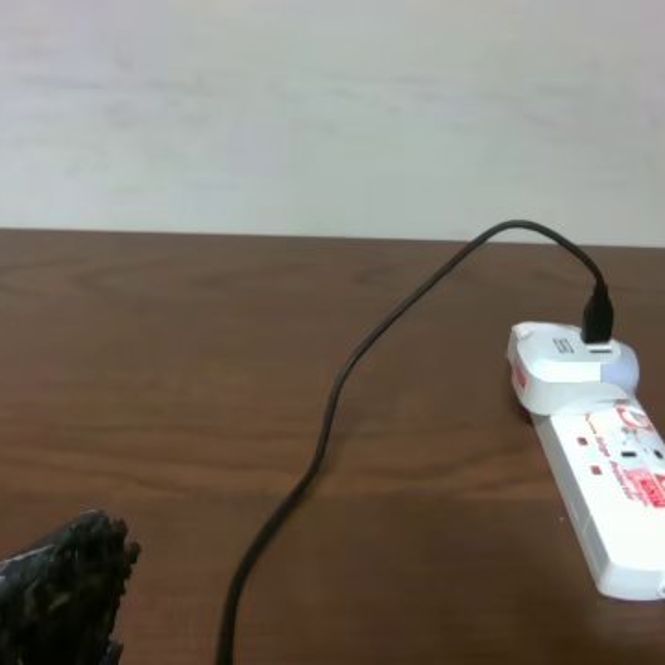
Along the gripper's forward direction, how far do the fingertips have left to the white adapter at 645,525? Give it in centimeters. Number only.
14.4
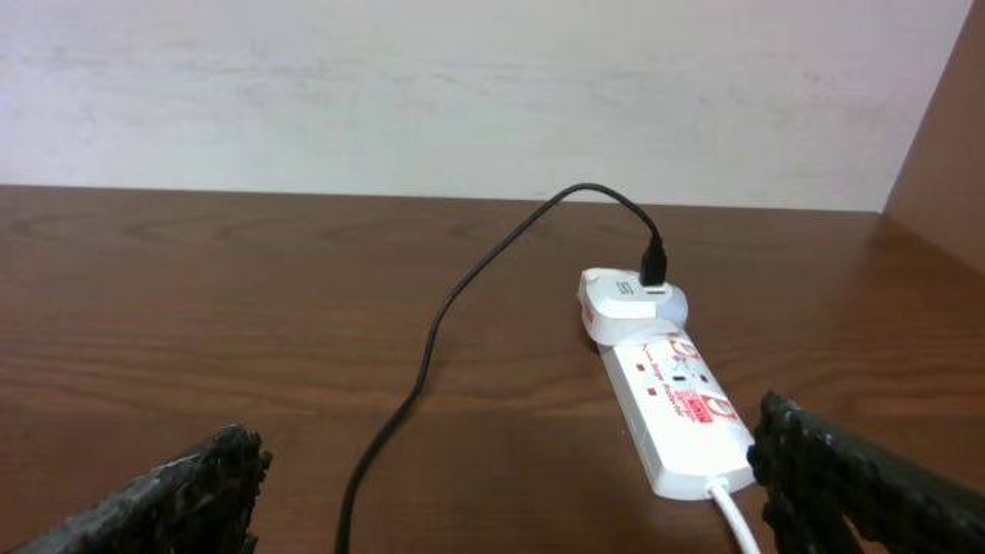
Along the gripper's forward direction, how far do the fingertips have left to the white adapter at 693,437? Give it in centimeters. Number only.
14.4
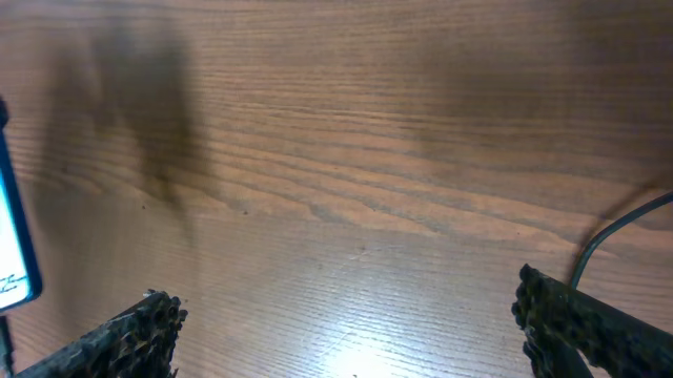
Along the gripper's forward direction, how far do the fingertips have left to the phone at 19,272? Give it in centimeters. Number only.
8.0
